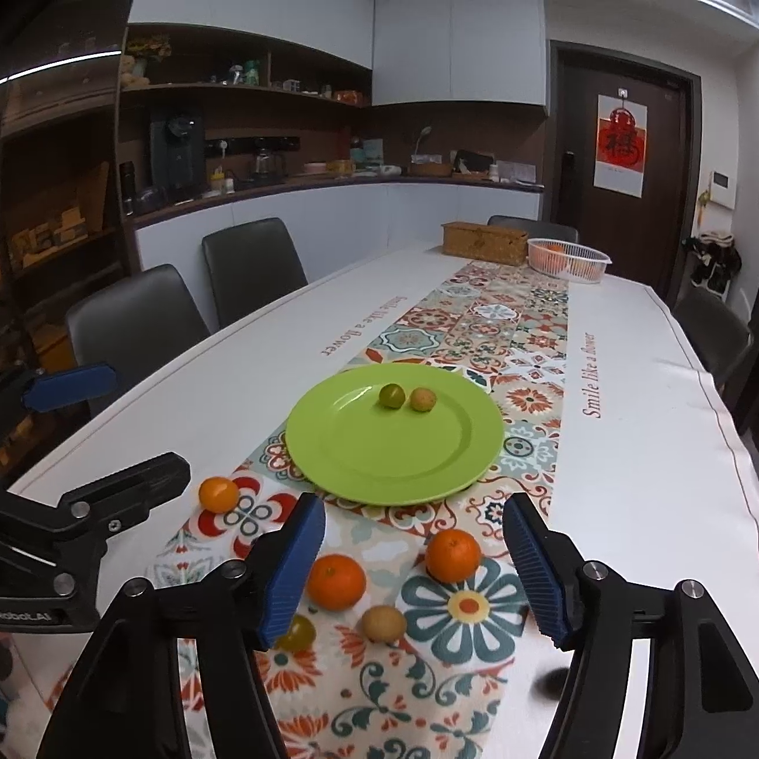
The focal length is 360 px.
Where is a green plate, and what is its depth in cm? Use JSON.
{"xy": [361, 452], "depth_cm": 34.5}
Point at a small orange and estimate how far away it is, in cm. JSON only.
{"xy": [336, 586], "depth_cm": 20.6}
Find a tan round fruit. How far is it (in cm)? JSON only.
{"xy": [384, 623], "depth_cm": 19.2}
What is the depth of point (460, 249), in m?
1.032
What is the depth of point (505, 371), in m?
0.482
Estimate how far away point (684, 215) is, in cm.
151.1
